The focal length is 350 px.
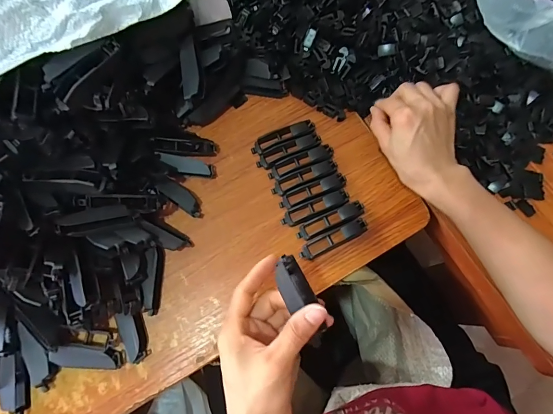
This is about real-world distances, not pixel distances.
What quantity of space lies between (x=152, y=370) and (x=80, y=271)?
0.395ft

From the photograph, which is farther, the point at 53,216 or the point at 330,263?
the point at 330,263

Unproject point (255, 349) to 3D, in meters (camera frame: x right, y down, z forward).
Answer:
(-0.016, 0.105, 0.255)

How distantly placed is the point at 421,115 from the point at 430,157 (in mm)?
42

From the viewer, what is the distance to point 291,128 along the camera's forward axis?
1.313ft

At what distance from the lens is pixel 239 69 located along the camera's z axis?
16.00 inches

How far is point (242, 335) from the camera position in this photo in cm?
26.2

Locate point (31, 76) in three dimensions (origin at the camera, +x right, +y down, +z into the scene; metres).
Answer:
(-0.210, -0.111, 0.298)

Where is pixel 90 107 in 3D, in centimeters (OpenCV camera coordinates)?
(-17.2, -9.1, 32.1)

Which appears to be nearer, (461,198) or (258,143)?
(461,198)

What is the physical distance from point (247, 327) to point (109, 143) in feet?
0.742

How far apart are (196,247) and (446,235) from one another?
28.0cm

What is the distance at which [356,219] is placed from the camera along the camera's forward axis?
37.3cm

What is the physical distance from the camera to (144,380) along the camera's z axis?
34.2 centimetres

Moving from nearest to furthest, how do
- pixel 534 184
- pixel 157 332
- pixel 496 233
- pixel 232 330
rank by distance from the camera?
pixel 232 330 → pixel 496 233 → pixel 157 332 → pixel 534 184

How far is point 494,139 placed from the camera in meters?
0.402

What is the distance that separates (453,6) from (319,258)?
13.05 inches

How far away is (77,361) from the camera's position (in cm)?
33.2

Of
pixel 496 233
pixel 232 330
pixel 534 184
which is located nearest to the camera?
pixel 232 330

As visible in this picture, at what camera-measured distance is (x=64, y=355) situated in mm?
328

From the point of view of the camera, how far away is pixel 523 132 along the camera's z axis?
41.0cm

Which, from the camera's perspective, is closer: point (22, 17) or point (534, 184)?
point (22, 17)

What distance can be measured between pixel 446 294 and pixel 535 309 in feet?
0.716
